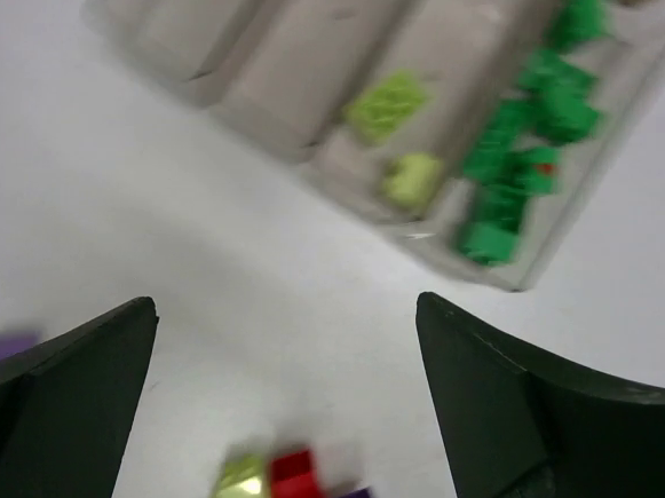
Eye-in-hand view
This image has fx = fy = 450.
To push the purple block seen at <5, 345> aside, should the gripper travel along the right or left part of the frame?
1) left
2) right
1

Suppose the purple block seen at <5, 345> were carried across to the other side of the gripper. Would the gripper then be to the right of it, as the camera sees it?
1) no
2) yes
1

